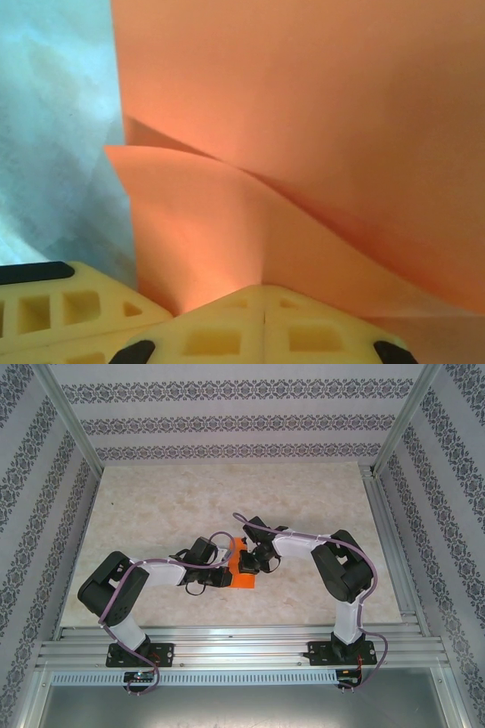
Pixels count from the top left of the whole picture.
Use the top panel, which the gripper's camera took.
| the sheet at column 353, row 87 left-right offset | 15 millimeters to the right. |
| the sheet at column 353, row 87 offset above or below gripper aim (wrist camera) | 59 millimeters up. |
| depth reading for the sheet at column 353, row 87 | 61 millimeters. |
